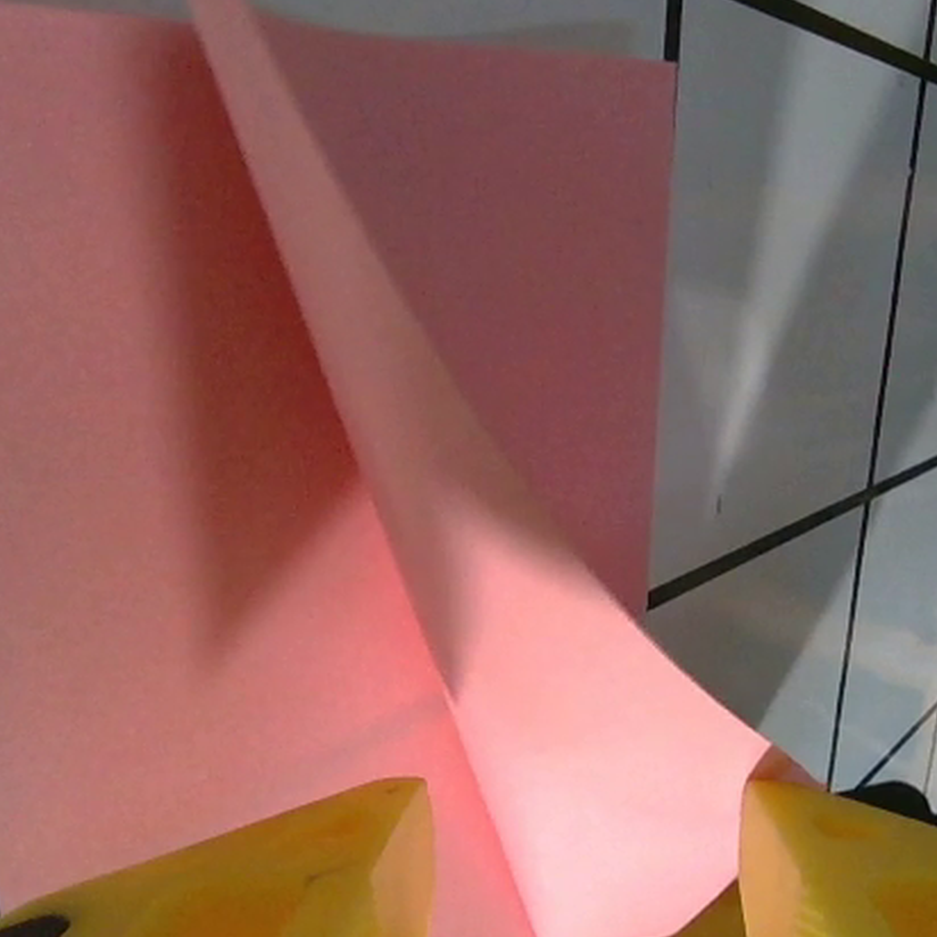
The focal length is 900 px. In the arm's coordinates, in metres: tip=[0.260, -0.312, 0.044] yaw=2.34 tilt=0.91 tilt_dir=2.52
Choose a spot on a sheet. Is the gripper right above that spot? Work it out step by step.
Sheet: at (119, 401)
Going straight down, the gripper lands at: (371, 714)
Error right in the picture ≈ -0.025 m
Error up in the picture ≈ 0.045 m
Picture right, in the arm's axes = (cos(yaw), sin(yaw)) = (cos(2.34), sin(2.34)) = (-0.696, 0.718)
Picture up, in the arm's axes = (-sin(yaw), cos(yaw)) = (-0.718, -0.696)
Move = error right * picture right + error up * picture up = -0.025 * (-0.696, 0.718) + 0.045 * (-0.718, -0.696) = (-0.015, -0.049) m
Target = tip + move = (0.260, -0.312) + (-0.015, -0.049) = (0.245, -0.361) m
Length of the move = sqrt((-0.015)^2 + (-0.049)^2) = 0.051 m
Lined up (within 0.02 m)? 0.051 >= 0.02, so no
